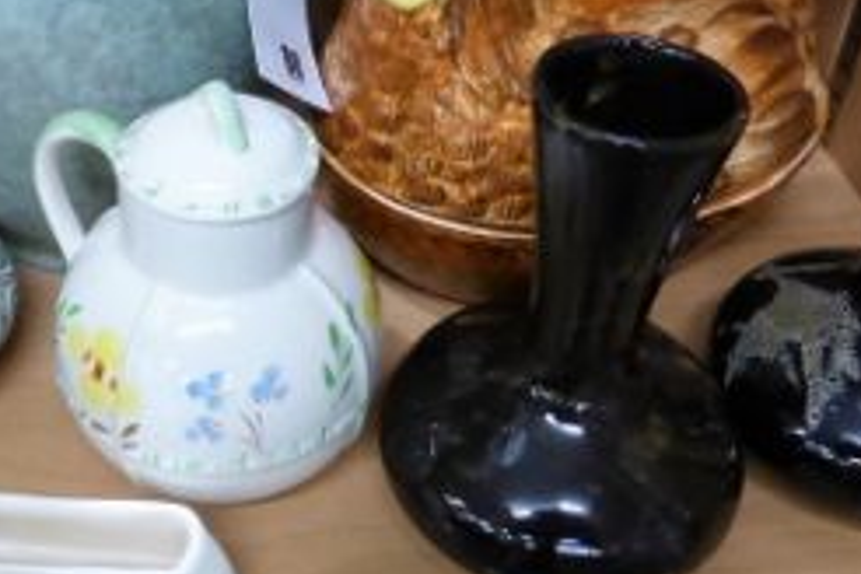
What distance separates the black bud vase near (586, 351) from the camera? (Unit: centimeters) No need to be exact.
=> Along the camera's viewing axis, the black bud vase near (586, 351) is 50 cm out.
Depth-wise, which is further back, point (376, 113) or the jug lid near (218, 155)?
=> Checking point (376, 113) against the jug lid near (218, 155), the farther from the camera turns out to be point (376, 113).
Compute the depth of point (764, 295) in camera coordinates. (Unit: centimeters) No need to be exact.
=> The z-distance from the camera to point (764, 295) is 55 cm.
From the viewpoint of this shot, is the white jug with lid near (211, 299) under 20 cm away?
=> nope
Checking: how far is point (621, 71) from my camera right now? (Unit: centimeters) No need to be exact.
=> Measured from the camera, point (621, 71) is 49 cm away.
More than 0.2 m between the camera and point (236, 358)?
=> yep
